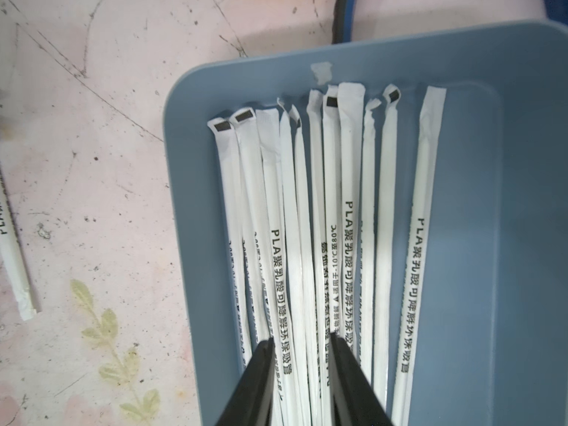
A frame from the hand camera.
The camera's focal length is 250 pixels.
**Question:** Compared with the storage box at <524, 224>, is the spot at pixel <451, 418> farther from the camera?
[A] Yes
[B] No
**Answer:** A

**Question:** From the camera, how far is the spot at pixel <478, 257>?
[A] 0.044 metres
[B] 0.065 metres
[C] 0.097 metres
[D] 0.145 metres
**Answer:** D

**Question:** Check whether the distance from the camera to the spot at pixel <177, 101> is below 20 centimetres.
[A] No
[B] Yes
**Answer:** B

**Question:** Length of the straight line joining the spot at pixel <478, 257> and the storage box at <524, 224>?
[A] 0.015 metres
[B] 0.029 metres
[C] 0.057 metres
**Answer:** B

